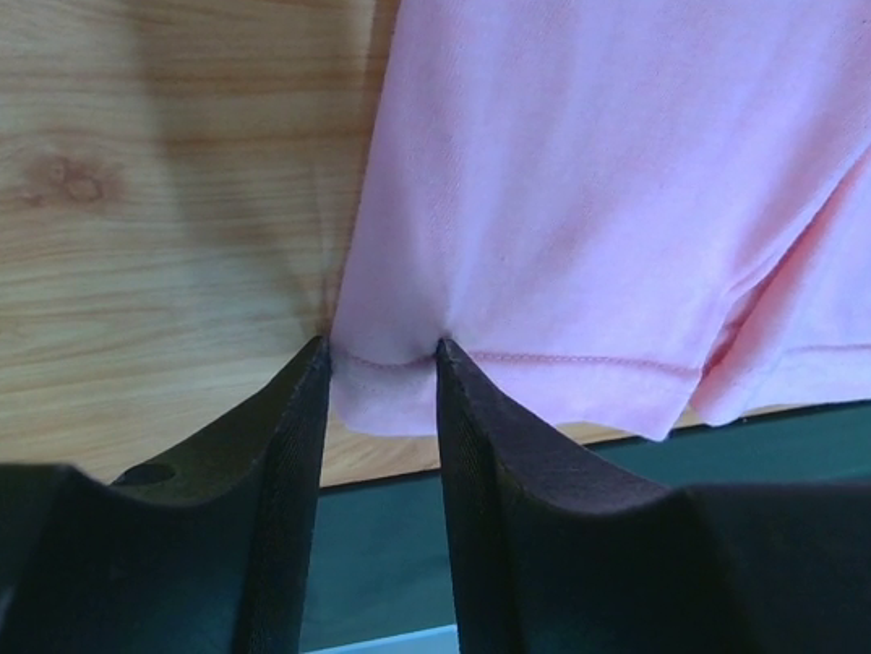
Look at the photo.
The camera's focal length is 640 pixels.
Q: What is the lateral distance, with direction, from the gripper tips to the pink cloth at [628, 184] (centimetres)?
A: Right 5.1 centimetres
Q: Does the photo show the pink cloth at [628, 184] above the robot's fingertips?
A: Yes
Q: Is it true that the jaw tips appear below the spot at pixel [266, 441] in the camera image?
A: No
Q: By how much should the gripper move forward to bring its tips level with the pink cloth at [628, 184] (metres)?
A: Around 0.016 metres
